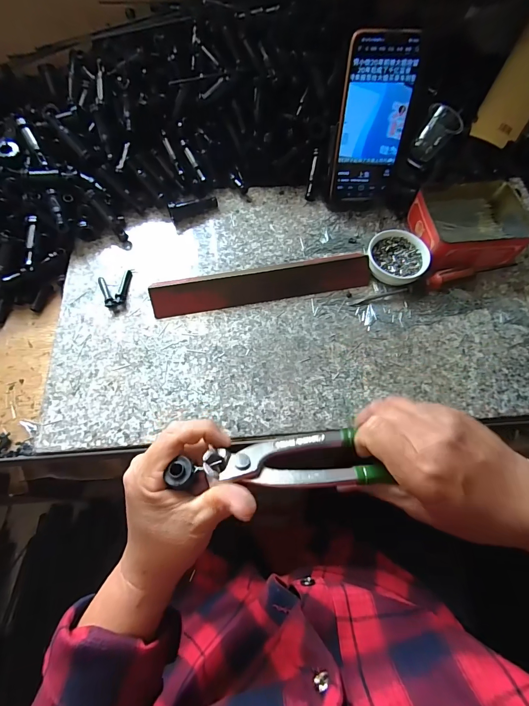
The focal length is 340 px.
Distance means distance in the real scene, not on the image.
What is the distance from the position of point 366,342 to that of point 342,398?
0.07 metres

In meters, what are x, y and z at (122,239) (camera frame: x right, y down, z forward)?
(-0.184, -0.146, 0.438)

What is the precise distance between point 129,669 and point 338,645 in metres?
0.15

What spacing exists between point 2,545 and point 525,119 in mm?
1580

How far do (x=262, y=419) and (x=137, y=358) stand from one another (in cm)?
15.4

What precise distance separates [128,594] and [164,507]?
70mm

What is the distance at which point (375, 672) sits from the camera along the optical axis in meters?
0.21

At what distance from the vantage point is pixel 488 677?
0.18 m

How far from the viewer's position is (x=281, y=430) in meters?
0.35

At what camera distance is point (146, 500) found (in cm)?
21.4

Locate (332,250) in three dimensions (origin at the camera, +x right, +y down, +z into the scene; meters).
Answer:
(0.090, -0.135, 0.445)

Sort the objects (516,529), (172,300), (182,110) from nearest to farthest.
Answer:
1. (516,529)
2. (172,300)
3. (182,110)

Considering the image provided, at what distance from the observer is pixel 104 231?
1.448ft

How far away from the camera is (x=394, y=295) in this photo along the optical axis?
414 millimetres

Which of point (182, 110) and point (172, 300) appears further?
point (182, 110)

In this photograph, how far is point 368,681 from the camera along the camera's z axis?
20.8 cm

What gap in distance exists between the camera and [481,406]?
0.36 metres

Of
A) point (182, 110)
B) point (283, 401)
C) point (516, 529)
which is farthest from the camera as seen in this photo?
point (182, 110)

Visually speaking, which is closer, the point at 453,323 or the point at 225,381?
the point at 225,381

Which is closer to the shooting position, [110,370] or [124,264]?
[110,370]

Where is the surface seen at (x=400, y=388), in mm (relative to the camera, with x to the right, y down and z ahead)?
(148, 39, 367)

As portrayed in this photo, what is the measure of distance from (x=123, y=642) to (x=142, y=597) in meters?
0.03

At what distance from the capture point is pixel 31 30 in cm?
63.8
